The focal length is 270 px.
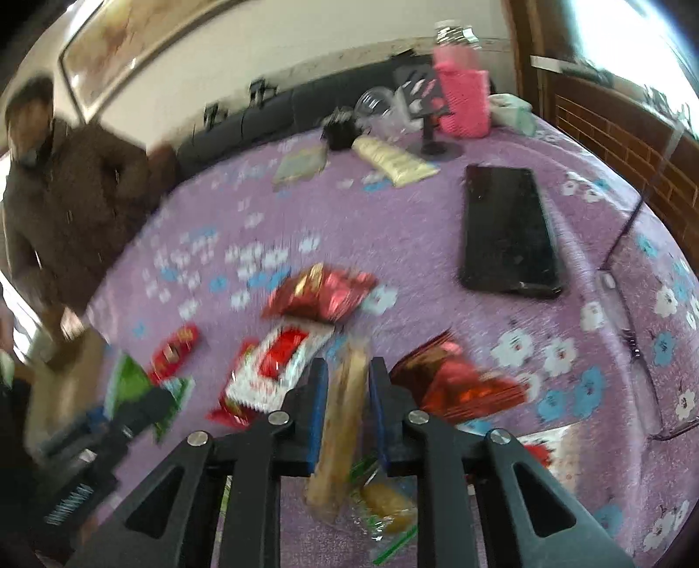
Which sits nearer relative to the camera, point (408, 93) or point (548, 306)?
point (548, 306)

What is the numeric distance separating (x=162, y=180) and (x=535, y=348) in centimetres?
186.1

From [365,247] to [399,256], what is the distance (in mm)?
32

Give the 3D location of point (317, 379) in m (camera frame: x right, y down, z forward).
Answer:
(-0.013, 0.034, 0.105)

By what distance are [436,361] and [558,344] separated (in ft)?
0.285

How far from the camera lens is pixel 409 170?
0.264 metres

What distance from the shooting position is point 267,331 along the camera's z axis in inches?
7.51

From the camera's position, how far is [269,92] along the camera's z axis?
3.744ft

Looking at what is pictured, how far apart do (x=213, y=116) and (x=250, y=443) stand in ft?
5.749

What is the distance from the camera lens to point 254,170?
0.452 meters

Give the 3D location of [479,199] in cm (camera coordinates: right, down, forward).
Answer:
(11.3, -8.3, 20.2)

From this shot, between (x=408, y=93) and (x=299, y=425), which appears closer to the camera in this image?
(x=299, y=425)

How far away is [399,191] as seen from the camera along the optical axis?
10.14 inches

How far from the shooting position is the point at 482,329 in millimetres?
145

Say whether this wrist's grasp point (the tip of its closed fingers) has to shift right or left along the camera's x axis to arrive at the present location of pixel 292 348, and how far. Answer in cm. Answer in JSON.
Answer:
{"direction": "left", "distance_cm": 3.4}

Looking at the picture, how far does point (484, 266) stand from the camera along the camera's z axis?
16.3cm

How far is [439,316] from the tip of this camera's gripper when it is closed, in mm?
67

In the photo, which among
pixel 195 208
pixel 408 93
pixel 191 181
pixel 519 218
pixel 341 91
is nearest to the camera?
pixel 519 218

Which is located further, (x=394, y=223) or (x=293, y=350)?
(x=394, y=223)

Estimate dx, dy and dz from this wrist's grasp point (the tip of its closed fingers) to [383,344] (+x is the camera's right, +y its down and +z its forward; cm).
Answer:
(2.0, -0.7, 3.0)

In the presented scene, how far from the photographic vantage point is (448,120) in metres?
0.305

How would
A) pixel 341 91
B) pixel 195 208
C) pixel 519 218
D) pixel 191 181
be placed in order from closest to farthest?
pixel 519 218
pixel 195 208
pixel 191 181
pixel 341 91

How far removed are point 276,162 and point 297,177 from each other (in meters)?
0.129

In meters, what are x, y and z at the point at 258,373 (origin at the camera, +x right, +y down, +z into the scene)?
(-0.052, 0.045, 0.143)

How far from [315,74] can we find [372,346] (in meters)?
1.615

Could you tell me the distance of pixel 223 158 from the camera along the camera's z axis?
4.119 feet

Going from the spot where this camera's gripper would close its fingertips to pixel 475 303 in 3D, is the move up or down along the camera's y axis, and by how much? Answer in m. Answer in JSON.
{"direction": "up", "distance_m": 0.031}
